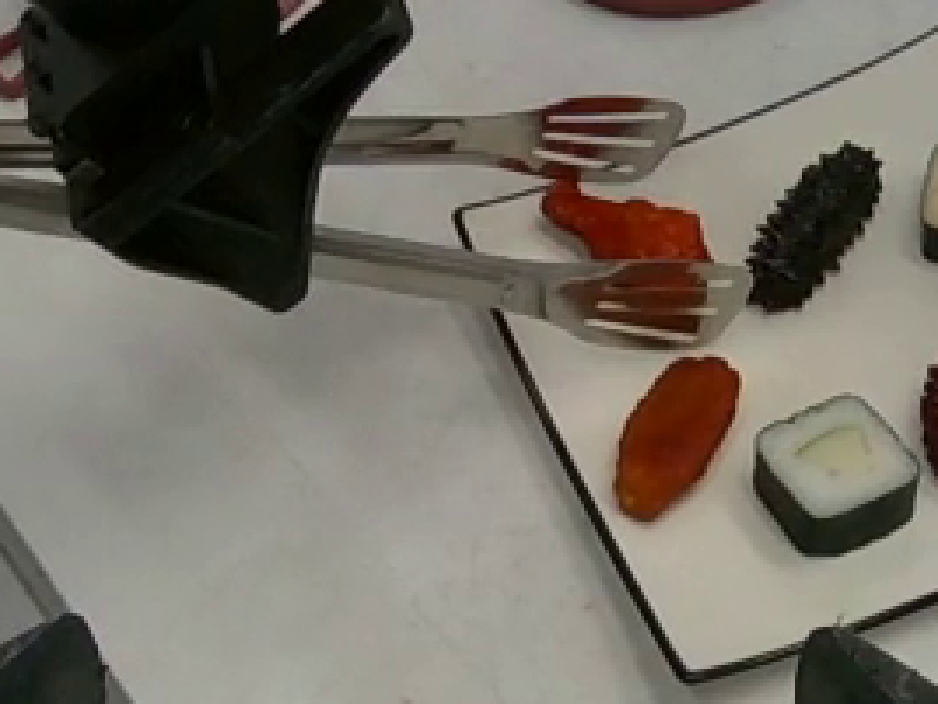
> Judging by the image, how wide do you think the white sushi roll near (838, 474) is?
4.7 centimeters wide.
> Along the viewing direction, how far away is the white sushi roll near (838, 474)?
Depth: 41.9 centimeters.
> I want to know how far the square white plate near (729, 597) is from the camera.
I'd say 42.4 centimeters.
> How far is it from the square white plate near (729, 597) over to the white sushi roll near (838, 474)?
The distance is about 5.0 centimeters.
